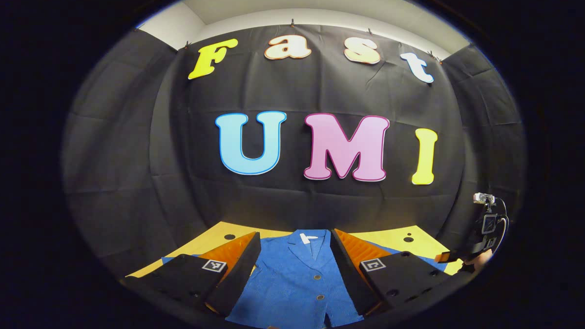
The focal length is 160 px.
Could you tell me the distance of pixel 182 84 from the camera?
0.640 meters

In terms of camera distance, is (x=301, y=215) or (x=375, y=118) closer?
(x=375, y=118)

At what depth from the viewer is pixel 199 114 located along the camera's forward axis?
651 mm

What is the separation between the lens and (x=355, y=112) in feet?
1.858

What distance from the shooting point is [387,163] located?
1.852ft

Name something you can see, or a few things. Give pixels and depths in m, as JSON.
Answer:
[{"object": "blue garment", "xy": [295, 283], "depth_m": 0.319}, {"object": "yellow counter", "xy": [396, 237], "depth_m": 0.515}]

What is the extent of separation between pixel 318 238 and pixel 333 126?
0.536 metres

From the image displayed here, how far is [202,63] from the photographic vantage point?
60.7 centimetres

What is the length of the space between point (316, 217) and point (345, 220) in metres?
0.140

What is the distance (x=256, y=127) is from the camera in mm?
623

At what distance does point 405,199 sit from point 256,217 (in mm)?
724

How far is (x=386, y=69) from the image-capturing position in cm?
50.8

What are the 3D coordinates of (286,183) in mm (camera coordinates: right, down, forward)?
(-26, 89, 645)

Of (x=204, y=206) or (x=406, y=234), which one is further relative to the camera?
(x=204, y=206)

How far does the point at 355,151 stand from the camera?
0.579m

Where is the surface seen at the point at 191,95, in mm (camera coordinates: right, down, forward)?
(-553, -432, 644)

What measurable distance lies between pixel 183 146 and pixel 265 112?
50.0 cm
